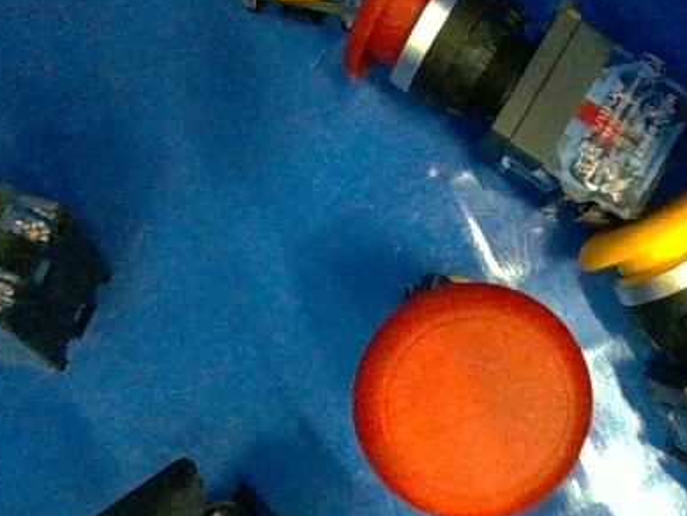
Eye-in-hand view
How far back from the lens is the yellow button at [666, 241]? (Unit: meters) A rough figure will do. The yellow button at [666, 241] sits about 0.15 m away.
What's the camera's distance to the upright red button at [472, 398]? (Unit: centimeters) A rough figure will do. 10 cm from the camera.
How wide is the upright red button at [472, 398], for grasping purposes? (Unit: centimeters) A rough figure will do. About 4 cm, judging by the image.
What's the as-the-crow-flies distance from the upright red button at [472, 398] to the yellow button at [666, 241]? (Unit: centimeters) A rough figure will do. approx 7 cm
